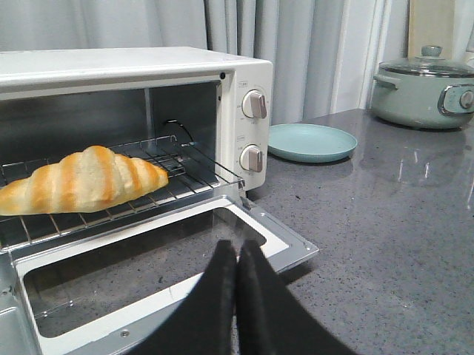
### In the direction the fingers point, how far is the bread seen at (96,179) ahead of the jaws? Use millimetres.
209 millimetres

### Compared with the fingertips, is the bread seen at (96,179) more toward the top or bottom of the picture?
top

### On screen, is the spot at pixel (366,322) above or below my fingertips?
below

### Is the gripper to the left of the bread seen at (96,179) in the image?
no

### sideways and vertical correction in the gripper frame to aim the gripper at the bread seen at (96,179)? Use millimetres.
left: 124 millimetres / down: 58 millimetres

